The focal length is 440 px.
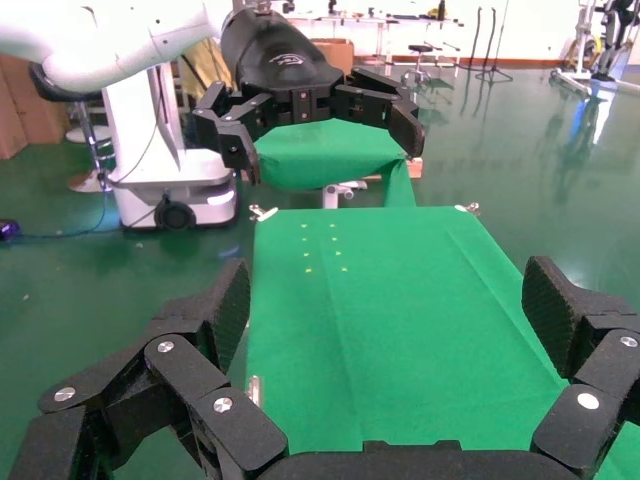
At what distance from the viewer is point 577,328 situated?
10.7 centimetres

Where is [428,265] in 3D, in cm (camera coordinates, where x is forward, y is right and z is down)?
(86.7, 22.0, 5.2)

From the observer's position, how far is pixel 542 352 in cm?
66.1

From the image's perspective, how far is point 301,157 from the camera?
1.521 m

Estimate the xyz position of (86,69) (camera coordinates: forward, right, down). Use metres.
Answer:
(0.527, -0.267, -0.196)

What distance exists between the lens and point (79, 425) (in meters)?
0.082

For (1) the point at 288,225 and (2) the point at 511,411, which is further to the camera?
(1) the point at 288,225

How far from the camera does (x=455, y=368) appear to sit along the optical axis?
0.650 meters

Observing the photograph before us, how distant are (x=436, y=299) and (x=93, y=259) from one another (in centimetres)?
146.9

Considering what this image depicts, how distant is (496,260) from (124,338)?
1133mm

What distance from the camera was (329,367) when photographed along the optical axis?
2.195 ft

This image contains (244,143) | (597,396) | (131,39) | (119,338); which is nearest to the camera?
(597,396)

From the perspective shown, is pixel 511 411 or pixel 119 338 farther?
pixel 119 338

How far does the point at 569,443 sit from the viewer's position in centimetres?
6.7

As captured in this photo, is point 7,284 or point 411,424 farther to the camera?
point 7,284

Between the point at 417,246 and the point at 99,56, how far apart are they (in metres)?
0.651

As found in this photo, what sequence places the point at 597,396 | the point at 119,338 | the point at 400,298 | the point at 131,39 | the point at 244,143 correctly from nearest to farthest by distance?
the point at 597,396, the point at 244,143, the point at 131,39, the point at 400,298, the point at 119,338

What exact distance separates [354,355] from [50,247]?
1641mm

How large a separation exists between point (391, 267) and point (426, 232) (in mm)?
158

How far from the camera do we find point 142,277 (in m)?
1.655

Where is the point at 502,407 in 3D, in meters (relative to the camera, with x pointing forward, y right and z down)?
(0.588, 0.257, 0.236)

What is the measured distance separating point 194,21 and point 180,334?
0.466m

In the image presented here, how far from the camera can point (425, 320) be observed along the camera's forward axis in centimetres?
73.8
